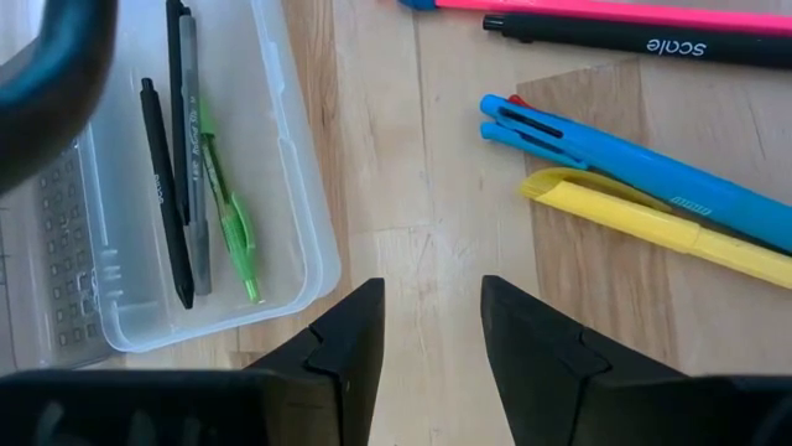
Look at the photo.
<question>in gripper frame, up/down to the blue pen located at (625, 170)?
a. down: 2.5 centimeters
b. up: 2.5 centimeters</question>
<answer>b.</answer>
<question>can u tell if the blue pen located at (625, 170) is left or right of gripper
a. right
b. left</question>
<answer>a.</answer>
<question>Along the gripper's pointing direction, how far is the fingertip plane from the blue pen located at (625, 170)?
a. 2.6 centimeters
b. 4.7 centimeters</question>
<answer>b.</answer>
